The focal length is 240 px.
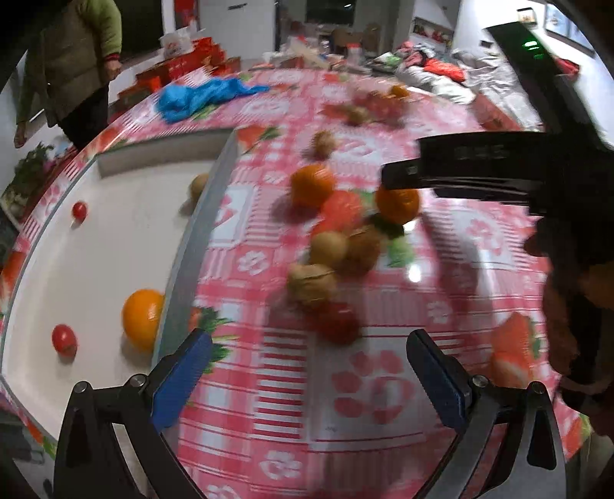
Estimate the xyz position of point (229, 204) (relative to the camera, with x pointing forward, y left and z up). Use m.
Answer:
(0.187, 0.067, 0.049)

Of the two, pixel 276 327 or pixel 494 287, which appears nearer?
pixel 276 327

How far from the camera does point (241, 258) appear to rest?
158 mm

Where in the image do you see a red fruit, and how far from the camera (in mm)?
[338, 322], 119 mm

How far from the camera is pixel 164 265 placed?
0.147 meters

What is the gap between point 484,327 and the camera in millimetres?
135

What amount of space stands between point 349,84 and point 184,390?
39.7 centimetres

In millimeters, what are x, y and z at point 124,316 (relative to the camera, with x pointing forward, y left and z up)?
(101, 104, -30)

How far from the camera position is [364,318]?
0.454ft

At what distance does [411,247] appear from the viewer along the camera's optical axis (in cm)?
17.1

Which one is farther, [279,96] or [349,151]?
[279,96]

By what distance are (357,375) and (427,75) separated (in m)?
2.269

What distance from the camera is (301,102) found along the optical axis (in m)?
0.331

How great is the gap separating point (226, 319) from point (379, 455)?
4.70 inches

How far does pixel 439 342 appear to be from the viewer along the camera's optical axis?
5.11 inches

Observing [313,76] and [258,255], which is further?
[313,76]

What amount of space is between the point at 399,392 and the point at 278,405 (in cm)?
6.8

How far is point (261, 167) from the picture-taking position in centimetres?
21.7
